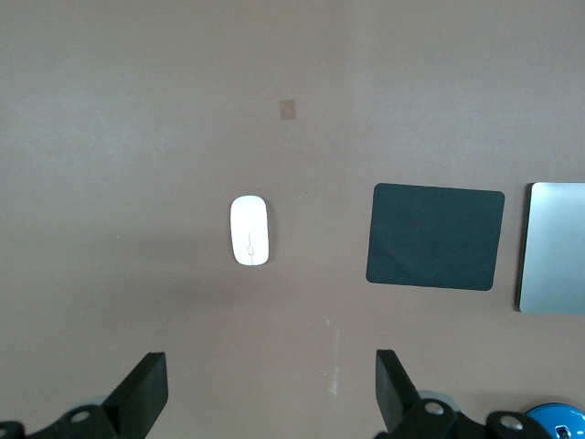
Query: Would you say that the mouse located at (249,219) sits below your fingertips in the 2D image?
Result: no
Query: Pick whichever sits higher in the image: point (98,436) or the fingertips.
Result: the fingertips
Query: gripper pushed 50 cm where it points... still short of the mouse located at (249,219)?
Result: no
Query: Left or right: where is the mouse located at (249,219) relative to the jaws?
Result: left
